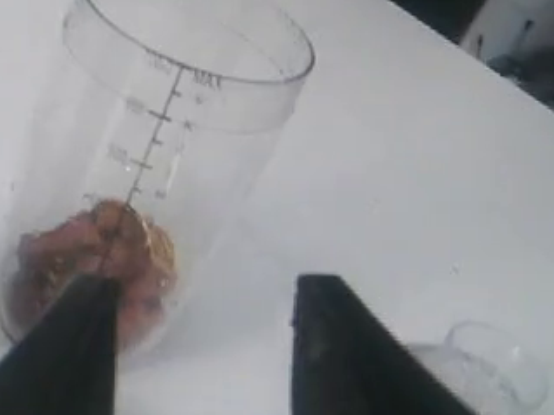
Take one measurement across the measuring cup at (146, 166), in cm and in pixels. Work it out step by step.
Physical size ≈ 8.1 cm
Endpoints: (30, 132), (243, 196)
Size in the image = √((243 - 30)² + (196 - 132)²) = 222 px
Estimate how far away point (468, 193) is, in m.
0.590
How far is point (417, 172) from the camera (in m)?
0.592
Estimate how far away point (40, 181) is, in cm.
31.0
